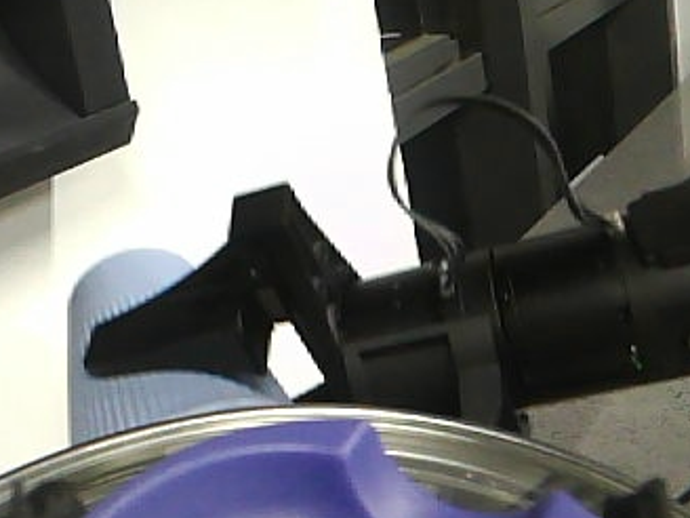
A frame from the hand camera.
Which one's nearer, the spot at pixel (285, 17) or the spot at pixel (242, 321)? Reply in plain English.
I'd say the spot at pixel (242, 321).

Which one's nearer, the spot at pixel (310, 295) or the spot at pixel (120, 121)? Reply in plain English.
I'd say the spot at pixel (310, 295).

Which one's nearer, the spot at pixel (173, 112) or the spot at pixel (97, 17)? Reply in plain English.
I'd say the spot at pixel (97, 17).

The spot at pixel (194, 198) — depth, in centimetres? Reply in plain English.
Maybe 70.5 cm.

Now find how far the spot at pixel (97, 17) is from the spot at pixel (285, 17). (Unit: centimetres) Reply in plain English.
I get 27.0 cm.

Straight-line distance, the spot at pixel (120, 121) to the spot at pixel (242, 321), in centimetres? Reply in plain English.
Somewhere around 25.7 cm.

